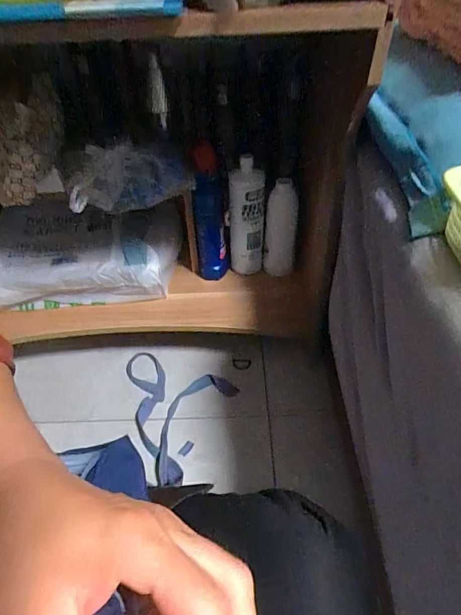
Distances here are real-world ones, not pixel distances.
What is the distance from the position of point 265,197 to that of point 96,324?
0.444 meters

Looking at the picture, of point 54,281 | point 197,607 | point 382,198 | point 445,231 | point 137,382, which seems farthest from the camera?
point 137,382

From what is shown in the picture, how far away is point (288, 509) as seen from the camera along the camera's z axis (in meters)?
0.294

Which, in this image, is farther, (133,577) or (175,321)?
(175,321)

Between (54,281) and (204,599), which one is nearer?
(204,599)

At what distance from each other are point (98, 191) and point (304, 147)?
39.2 cm

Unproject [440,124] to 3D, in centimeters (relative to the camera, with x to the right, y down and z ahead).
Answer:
(22.5, -19.7, 40.1)

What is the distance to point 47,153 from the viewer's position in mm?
639

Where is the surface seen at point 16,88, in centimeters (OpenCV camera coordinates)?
(-30.6, -31.3, 53.4)

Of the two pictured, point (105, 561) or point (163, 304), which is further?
point (163, 304)

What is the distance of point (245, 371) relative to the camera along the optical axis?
33.85 inches

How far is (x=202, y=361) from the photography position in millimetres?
886

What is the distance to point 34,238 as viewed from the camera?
85.5 centimetres

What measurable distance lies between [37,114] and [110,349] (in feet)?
1.692

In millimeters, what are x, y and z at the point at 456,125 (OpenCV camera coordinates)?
(237, -192, 394)

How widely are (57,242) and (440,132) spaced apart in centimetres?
79.0

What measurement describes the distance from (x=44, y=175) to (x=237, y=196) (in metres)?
0.362

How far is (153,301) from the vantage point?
0.823 metres

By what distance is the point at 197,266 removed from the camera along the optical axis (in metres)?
0.894

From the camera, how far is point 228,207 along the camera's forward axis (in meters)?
0.799

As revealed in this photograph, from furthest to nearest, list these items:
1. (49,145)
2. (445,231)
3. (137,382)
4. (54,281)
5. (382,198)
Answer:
1. (137,382)
2. (54,281)
3. (49,145)
4. (382,198)
5. (445,231)

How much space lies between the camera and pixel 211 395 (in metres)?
0.810

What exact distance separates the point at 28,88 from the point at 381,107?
0.481 m
